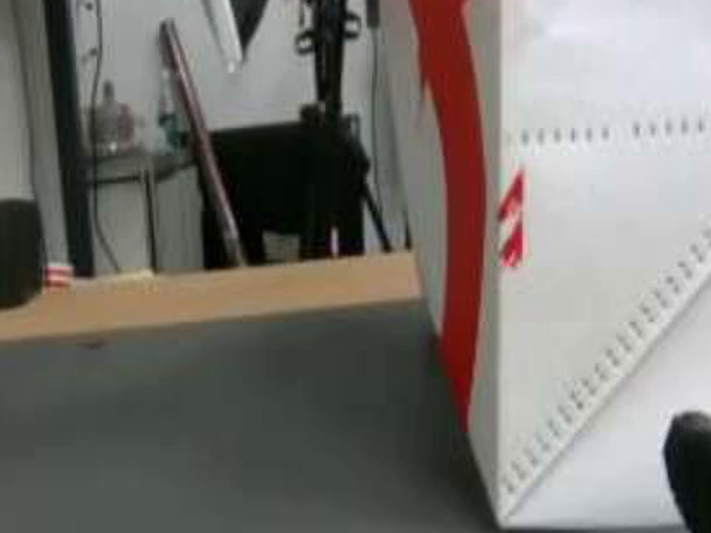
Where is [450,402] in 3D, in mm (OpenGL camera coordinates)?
(44, -49, -404)

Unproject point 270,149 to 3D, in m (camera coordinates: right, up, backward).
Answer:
(-0.293, 0.288, -2.853)

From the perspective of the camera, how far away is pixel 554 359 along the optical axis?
0.269 m

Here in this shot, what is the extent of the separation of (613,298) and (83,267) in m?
1.383

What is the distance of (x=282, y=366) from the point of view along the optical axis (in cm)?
49.3

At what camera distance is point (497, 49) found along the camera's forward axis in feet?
0.871

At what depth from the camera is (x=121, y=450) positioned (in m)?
0.377

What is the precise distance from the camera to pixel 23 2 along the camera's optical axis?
133.8cm

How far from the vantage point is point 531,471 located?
0.271m

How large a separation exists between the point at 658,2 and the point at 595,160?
36mm

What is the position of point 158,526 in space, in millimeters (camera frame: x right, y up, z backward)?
(-73, -72, -298)

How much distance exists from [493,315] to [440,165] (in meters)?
0.069

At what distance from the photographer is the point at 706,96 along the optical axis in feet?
0.860

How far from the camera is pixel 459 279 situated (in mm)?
316

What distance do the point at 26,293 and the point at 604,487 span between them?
675 mm

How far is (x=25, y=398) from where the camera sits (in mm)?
470

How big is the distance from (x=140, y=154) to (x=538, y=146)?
5.798ft
